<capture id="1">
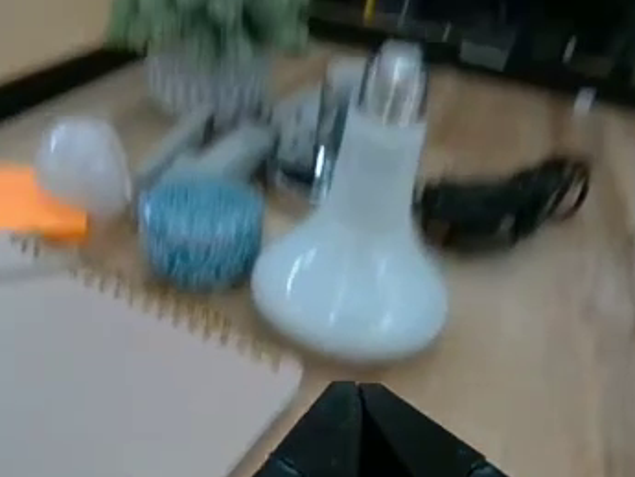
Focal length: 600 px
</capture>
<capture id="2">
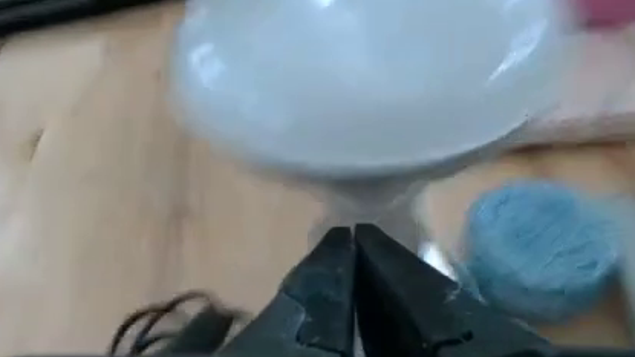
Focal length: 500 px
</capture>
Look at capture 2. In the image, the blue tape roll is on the right.
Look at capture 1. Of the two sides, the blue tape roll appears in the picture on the left.
